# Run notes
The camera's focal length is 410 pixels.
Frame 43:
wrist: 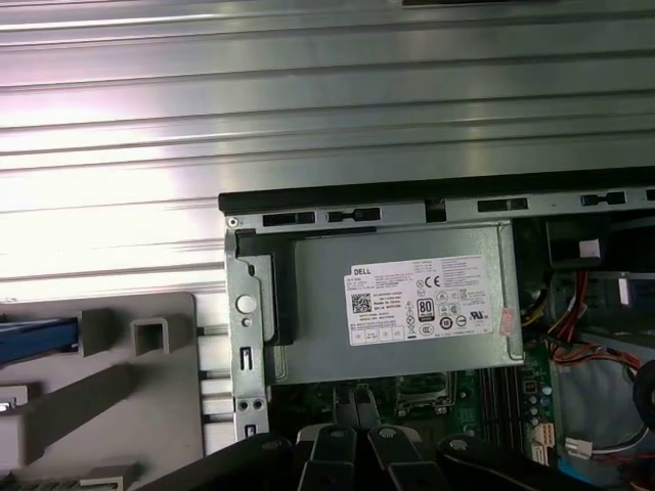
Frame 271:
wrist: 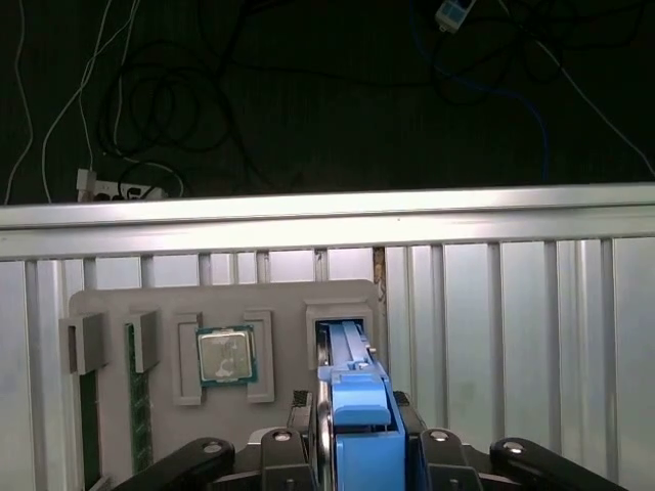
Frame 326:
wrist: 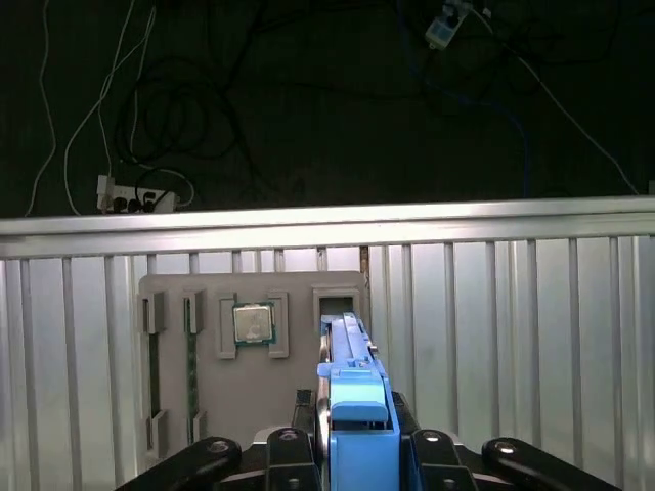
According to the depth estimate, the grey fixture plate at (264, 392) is 371 mm from the camera.
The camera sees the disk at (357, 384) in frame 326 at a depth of 127 mm.
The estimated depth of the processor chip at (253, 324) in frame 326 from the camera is 357 mm.
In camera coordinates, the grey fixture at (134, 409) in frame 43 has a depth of 358 mm.
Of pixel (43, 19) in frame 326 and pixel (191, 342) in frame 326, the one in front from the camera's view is pixel (191, 342) in frame 326.
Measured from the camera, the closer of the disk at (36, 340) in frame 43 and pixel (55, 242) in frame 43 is the disk at (36, 340) in frame 43.
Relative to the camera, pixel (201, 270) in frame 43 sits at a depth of 371 mm.
